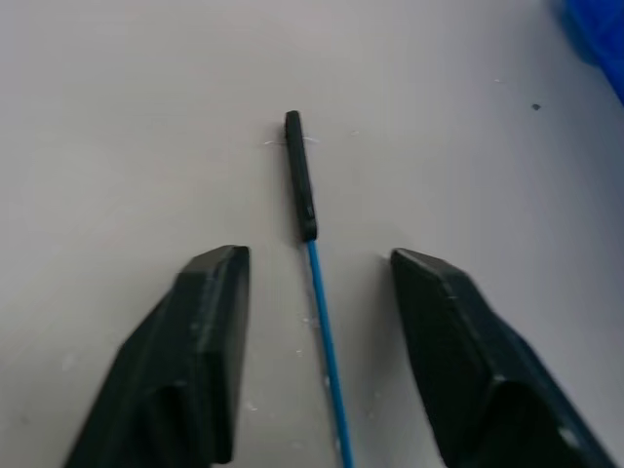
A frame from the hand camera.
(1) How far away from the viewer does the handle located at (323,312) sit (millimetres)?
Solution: Around 96mm.
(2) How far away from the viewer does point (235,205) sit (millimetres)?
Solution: Around 107mm.
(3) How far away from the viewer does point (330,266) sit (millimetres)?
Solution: Around 103mm.
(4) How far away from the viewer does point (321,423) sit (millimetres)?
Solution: Around 87mm.
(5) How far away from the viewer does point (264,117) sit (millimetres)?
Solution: Around 118mm.
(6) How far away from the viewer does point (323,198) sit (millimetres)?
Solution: Around 110mm.
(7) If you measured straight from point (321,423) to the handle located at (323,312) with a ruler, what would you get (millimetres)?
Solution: Around 25mm.
